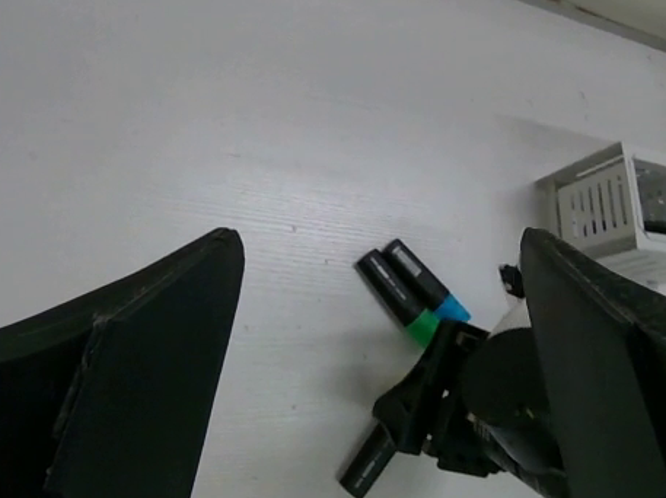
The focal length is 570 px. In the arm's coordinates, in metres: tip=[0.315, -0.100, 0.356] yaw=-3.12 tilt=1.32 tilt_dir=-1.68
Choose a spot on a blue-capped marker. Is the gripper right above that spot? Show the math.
Blue-capped marker: at (416, 274)
Spot straight below the gripper: (183, 354)
Offset right in the picture ≈ 0.193 m
Offset up in the picture ≈ 0.079 m
Picture right, in the arm's axes = (cos(yaw), sin(yaw)) = (cos(-3.12), sin(-3.12)) = (-1.000, -0.022)
Picture up, in the arm's axes = (-sin(yaw), cos(yaw)) = (0.022, -1.000)
Move = offset right × picture right + offset up × picture up = 0.193 × (-1.000, -0.022) + 0.079 × (0.022, -1.000) = (-0.191, -0.083) m
New position = tip + move = (0.315, -0.100) + (-0.191, -0.083) = (0.124, -0.183) m
Length of the move = √((-0.191)² + (-0.083)²) = 0.208 m
Lined up (within 0.02 m)? 0.208 ≥ 0.02, so no
